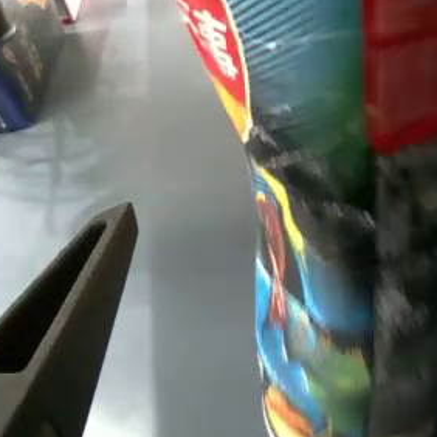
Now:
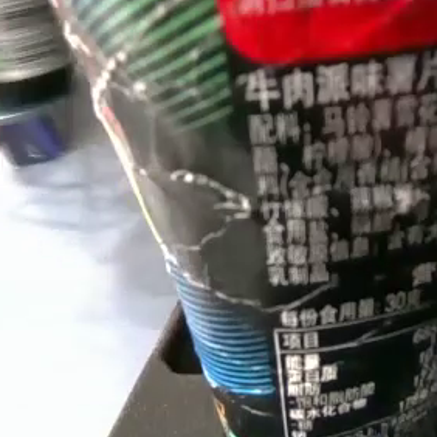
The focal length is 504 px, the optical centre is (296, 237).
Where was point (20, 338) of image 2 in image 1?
out of view
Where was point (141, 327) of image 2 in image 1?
hidden
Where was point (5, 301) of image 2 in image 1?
out of view
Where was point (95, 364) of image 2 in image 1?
hidden
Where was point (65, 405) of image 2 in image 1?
out of view
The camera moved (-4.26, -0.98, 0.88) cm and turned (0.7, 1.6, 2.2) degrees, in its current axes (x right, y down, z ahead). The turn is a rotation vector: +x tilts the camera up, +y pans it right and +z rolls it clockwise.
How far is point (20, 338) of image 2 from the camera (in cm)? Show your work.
In image 1: out of view, so can't triangulate
Depth: about 25.7 cm
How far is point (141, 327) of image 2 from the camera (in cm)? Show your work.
In image 1: hidden, so can't triangulate
Depth: about 25.8 cm
